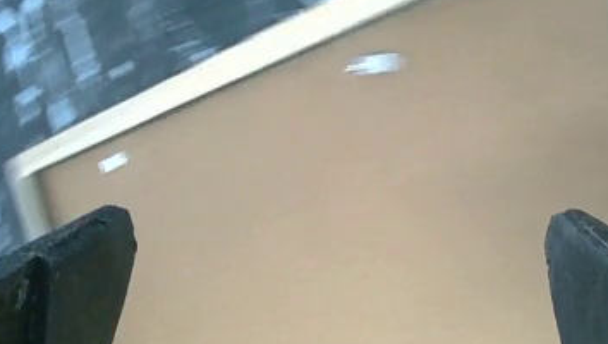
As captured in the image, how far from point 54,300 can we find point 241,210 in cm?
26.7

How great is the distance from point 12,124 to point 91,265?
450 millimetres

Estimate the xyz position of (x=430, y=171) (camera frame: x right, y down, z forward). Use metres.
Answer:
(0.052, 0.000, 0.300)

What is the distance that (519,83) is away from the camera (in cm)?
26.4

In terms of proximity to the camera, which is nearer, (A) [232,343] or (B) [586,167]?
(B) [586,167]

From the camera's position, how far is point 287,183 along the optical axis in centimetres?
35.7

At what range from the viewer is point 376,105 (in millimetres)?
309

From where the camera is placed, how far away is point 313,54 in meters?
0.33

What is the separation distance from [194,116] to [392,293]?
0.468 ft

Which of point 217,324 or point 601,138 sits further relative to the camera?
point 217,324

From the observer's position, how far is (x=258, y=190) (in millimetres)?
372

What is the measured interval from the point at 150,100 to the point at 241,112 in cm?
6.7

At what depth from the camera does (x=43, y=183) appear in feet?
1.70

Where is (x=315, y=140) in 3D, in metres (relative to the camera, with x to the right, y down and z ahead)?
(0.006, -0.015, 0.339)

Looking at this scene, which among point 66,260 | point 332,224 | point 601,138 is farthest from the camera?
point 332,224

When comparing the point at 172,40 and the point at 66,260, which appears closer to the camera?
the point at 66,260

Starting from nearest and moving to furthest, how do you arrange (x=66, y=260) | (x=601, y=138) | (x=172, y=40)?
(x=66, y=260)
(x=601, y=138)
(x=172, y=40)

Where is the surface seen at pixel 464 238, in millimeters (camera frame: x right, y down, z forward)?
(65, 26, 296)

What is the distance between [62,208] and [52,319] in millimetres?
409

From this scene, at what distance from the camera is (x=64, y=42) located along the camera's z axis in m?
0.48

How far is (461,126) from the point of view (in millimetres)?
285

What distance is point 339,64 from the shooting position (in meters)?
0.32

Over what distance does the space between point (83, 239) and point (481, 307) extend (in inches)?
8.06
